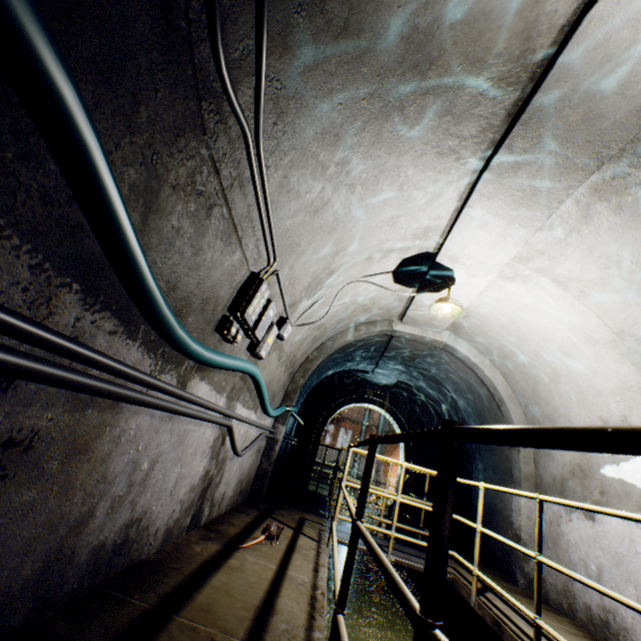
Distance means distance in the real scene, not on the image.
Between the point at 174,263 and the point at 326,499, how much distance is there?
7.94 metres

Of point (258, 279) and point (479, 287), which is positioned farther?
point (479, 287)

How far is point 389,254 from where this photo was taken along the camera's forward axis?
170 inches

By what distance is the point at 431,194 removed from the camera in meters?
3.37

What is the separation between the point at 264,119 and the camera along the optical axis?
1.79 m

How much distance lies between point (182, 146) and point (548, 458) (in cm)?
635

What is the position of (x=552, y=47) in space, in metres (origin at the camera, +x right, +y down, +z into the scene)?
(1.54, -1.81, 2.12)

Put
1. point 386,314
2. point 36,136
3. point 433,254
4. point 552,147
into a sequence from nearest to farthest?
point 36,136 → point 552,147 → point 433,254 → point 386,314

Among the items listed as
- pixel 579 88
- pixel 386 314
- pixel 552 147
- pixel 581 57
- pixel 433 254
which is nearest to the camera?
pixel 581 57

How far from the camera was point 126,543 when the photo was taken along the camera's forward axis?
2092mm

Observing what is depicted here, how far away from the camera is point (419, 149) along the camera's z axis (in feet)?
9.22

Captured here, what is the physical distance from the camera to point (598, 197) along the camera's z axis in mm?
2938

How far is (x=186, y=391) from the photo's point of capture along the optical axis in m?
2.15

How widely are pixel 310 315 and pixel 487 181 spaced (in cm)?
278

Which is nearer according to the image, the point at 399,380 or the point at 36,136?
the point at 36,136

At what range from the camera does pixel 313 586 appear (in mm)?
2750

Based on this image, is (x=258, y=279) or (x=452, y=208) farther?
(x=452, y=208)

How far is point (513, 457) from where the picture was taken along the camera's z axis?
5.68 metres

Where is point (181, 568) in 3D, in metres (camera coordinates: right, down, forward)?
(-1.03, 1.84, 2.38)

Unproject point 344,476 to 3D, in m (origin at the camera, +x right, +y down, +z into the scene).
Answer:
(0.32, 2.09, 4.30)

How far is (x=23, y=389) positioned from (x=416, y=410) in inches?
470

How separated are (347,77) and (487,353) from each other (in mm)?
5439

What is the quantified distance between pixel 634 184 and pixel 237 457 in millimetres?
4946
